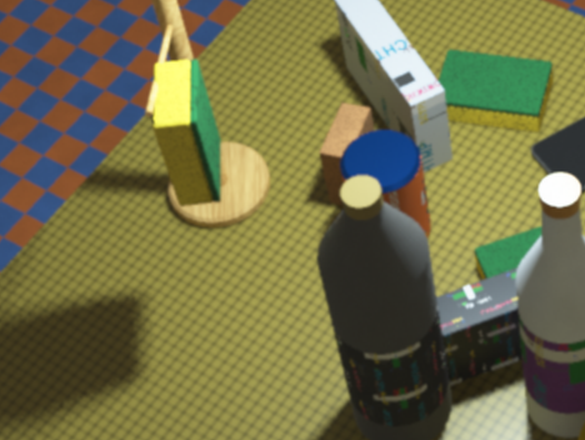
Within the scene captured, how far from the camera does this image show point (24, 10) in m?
2.94

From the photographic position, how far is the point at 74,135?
2.75m

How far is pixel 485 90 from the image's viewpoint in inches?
66.54

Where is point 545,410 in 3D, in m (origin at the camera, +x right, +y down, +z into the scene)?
(0.215, 0.162, 1.456)

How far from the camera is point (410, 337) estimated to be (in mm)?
1367

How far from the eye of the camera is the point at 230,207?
167.1cm

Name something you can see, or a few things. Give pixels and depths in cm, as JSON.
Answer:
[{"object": "sponge", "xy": [187, 132], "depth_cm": 137.4}]

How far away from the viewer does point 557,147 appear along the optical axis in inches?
65.42

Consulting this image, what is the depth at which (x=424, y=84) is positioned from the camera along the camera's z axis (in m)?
1.61

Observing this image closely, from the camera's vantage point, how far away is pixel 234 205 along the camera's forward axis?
5.483 feet

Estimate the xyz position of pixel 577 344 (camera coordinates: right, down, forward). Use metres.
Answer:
(0.227, 0.099, 1.362)
